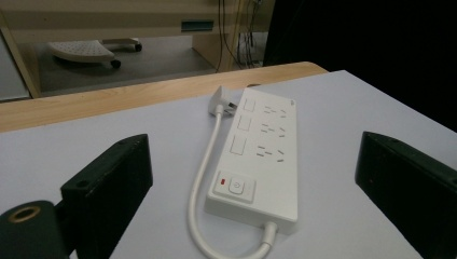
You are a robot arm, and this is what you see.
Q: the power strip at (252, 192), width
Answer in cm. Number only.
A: 8.2
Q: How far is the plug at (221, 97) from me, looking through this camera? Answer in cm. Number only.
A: 32.6
